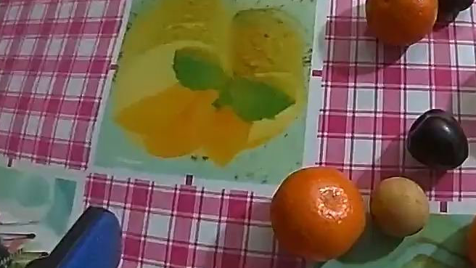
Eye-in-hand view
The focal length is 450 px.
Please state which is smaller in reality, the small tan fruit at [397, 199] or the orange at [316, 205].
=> small tan fruit
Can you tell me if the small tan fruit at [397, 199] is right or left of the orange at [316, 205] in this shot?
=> right
